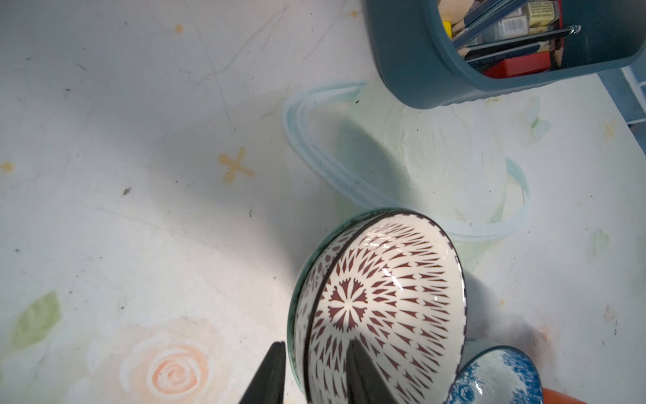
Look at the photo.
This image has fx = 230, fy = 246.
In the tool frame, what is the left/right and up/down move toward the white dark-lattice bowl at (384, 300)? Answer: right by 5.1 centimetres, down by 4.1 centimetres
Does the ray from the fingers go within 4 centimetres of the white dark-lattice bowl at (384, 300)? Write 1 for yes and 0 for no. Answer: 0
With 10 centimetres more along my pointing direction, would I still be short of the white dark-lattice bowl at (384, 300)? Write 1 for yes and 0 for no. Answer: 0
